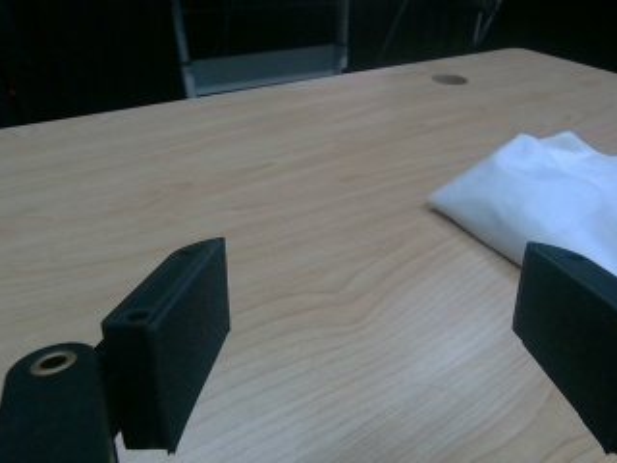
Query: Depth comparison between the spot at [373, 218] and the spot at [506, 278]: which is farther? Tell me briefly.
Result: It's the spot at [373, 218].
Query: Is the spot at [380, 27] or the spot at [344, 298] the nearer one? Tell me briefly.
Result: Should be the spot at [344, 298].
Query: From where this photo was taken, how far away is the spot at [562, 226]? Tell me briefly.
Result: The camera is 0.239 metres from the spot at [562, 226].
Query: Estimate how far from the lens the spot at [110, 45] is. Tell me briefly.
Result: Its depth is about 1.640 metres.
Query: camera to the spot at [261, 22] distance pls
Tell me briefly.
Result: About 1.841 metres from the camera.
